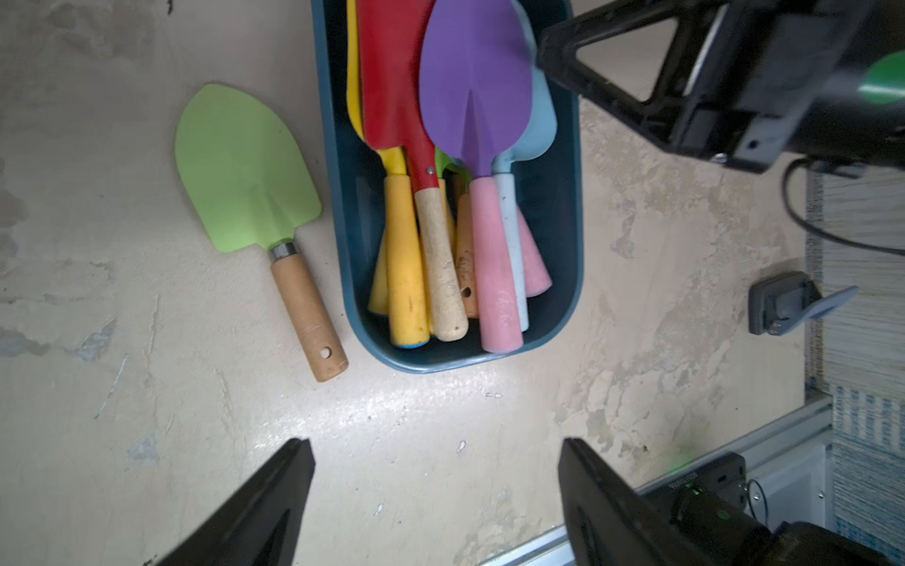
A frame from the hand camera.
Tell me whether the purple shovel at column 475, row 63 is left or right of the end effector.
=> right
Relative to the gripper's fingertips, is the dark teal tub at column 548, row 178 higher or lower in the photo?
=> higher
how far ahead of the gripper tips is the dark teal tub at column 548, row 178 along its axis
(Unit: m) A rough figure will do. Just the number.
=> 0.18
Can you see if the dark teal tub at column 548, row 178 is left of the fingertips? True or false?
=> false
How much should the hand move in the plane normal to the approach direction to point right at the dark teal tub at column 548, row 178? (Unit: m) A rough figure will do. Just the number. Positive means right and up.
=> (0.08, 0.04)
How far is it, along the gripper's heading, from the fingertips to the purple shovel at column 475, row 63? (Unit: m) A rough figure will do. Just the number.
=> 0.16
